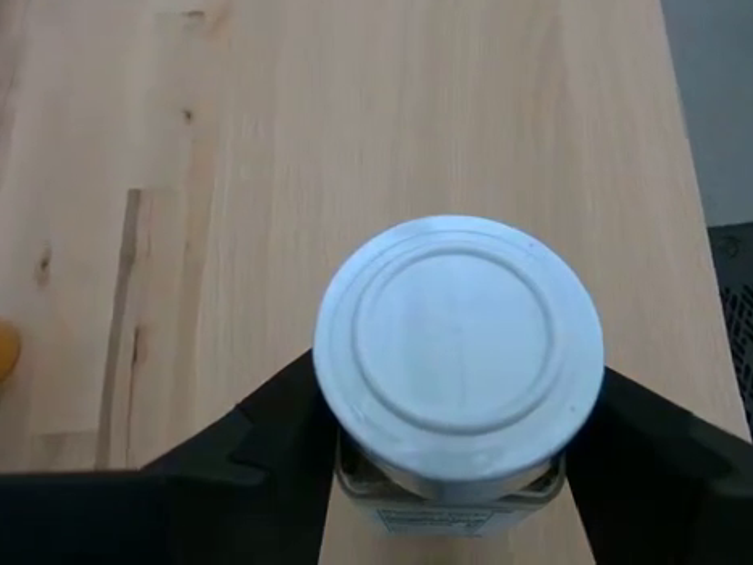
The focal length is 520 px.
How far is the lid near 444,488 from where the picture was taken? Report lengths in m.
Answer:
About 0.075 metres
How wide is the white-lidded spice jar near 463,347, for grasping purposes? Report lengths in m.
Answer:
About 0.045 metres
